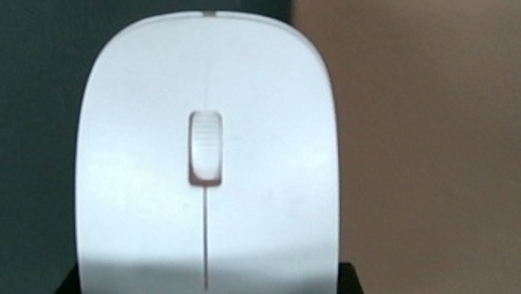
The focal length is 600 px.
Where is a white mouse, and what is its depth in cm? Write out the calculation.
Pixel: (206, 162)
Endpoints: (77, 228), (337, 228)
Size in the image = 337 - 77 = 260 px
Physical size ≈ 5.8 cm
Distance = focal length × physical size / size in the image = 600 × 5.8 / 260 = 13.4 cm
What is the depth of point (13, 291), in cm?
24.2
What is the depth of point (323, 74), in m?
0.132
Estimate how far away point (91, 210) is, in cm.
13.1
